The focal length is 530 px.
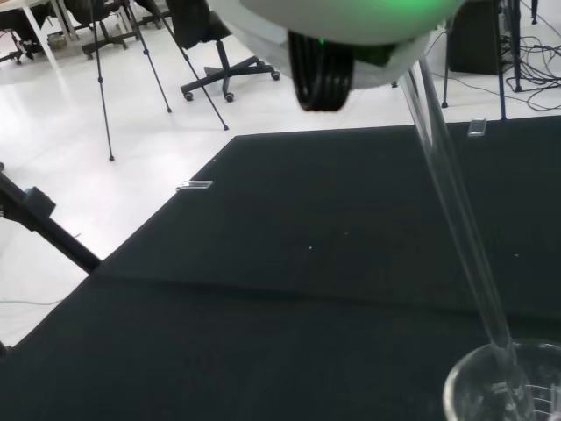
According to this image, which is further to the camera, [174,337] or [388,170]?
[388,170]

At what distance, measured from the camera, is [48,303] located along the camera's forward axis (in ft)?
6.13

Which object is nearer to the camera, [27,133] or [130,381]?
[130,381]

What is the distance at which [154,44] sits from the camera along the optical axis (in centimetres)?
531.7

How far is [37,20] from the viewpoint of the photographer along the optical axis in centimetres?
589.4

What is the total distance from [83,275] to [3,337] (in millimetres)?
329

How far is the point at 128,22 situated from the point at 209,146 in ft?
13.65

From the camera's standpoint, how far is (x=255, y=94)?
3342 mm

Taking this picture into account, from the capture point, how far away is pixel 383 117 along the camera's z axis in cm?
260.2

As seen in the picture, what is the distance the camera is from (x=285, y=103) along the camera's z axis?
10.129 feet

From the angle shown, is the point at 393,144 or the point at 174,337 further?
the point at 393,144

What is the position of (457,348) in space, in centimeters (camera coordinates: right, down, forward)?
(11.9, 9.4, 36.9)

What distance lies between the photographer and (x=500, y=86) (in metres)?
2.23

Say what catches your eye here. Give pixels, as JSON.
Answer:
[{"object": "rod", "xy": [456, 206]}]

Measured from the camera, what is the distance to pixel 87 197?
256.8cm

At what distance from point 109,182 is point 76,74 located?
2.73 meters

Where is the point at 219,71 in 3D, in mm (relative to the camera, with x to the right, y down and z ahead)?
(-420, -928, 3547)

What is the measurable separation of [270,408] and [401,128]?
438 millimetres
